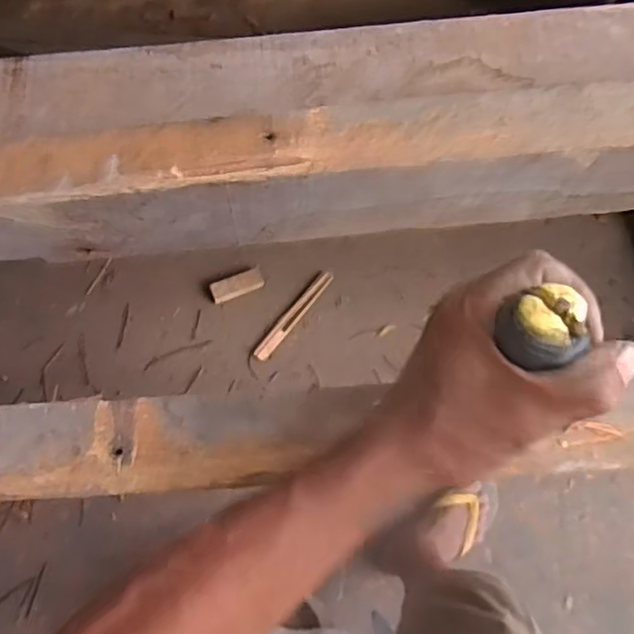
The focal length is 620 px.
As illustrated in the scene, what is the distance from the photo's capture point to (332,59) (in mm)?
511

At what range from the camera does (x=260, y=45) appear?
0.512 metres

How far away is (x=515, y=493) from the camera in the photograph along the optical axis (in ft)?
4.088

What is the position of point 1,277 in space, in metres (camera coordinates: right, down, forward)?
(-0.656, -0.081, 1.220)

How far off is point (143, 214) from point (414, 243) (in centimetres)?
96.9

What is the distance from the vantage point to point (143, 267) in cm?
124.5

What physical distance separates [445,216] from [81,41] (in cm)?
123.0

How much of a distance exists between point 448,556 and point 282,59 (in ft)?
3.138

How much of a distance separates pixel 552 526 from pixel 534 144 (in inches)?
39.51

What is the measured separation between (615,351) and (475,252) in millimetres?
1111

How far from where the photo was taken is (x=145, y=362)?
1.239 metres

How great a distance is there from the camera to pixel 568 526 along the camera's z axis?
1275 millimetres

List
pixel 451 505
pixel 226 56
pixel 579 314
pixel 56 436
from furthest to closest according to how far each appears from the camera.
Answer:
pixel 451 505 → pixel 226 56 → pixel 56 436 → pixel 579 314

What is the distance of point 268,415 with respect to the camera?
39.7cm

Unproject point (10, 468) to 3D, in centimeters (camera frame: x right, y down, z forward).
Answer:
(-19.0, 9.3, 37.8)

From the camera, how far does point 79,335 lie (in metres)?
1.239

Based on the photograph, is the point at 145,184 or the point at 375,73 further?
the point at 375,73

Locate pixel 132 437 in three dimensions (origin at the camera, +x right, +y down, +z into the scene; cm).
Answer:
(-11.5, 7.4, 38.6)

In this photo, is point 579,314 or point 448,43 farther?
point 448,43

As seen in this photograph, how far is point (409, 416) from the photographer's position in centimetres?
32.0

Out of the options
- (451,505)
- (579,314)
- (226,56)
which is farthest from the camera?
(451,505)

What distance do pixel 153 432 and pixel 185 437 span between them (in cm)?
2.1

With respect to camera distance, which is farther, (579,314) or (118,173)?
(118,173)
